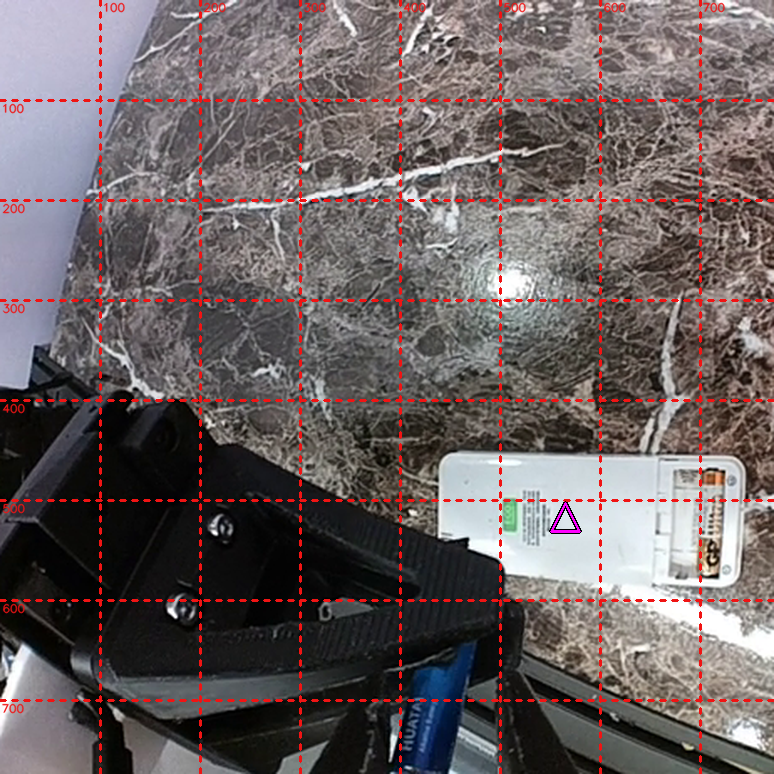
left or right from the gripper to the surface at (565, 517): Right
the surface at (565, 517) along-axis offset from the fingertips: 5.1 inches
